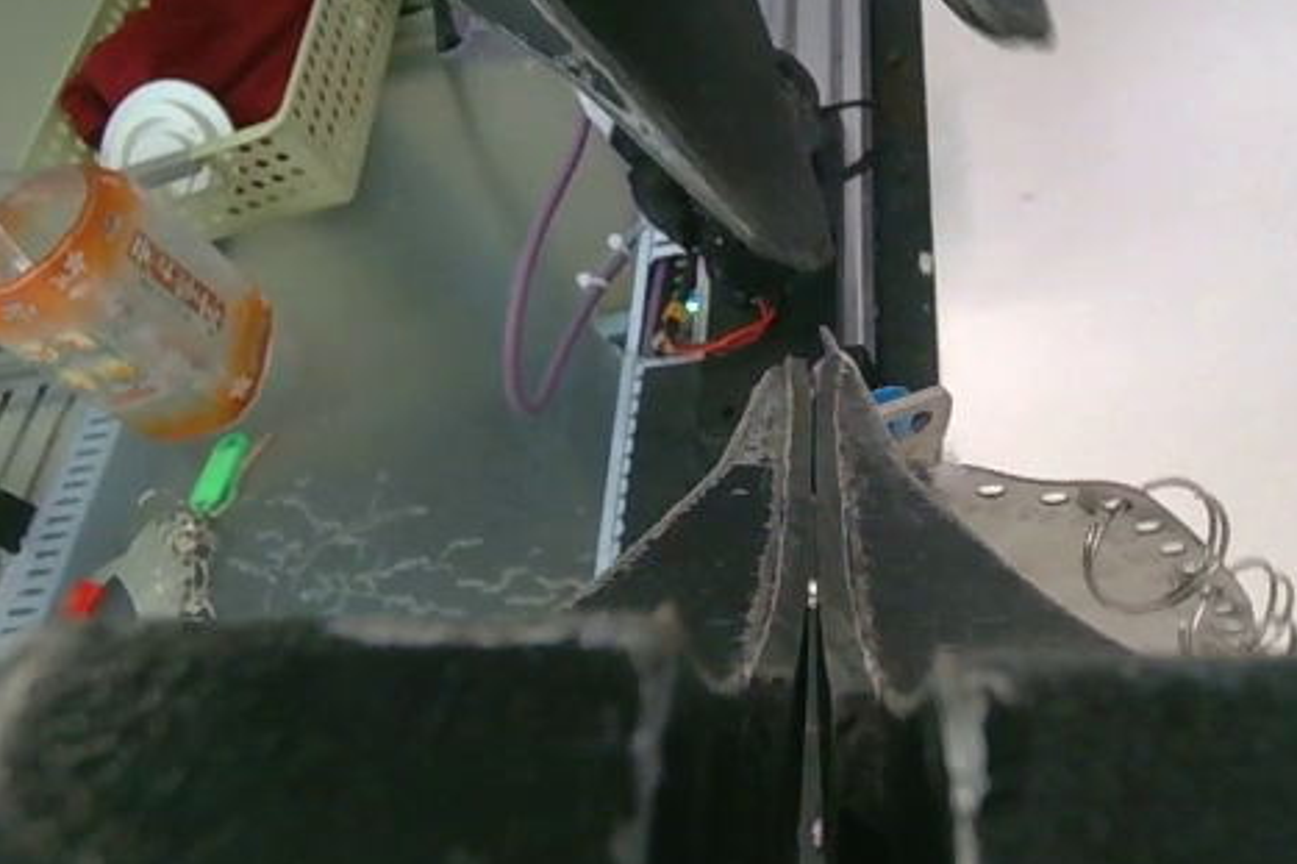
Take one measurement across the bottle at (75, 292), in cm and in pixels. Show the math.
Physical size ~ 10.0 cm
Opposite edges: (33, 362), (140, 190)
Size in pixels = sqrt((140 - 33)**2 + (362 - 190)**2) = 203 px
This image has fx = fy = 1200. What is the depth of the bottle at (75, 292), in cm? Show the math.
Distance = focal length * physical size / size in pixels = 1200 * 10.0 / 203 = 59.1 cm
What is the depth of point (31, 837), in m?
0.03
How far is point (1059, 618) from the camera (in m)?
0.08
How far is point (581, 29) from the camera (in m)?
0.17
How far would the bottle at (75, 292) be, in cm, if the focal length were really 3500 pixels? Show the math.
Distance = focal length * physical size / size in pixels = 3500 * 10.0 / 203 = 172.4 cm
